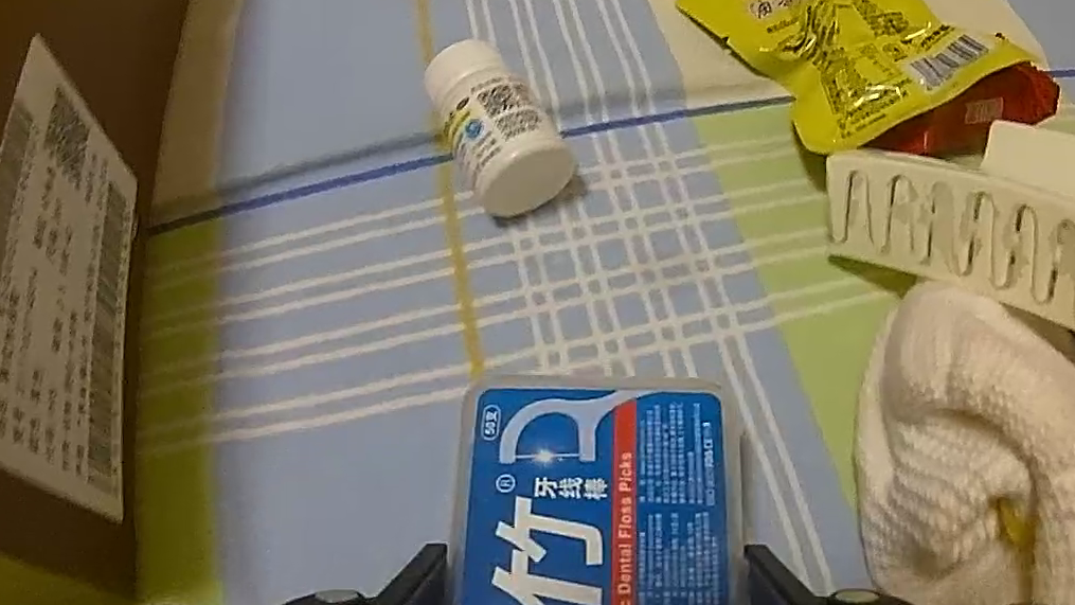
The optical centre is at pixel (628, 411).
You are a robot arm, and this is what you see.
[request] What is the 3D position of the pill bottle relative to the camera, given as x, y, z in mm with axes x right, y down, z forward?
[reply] (-24, -54, 182)
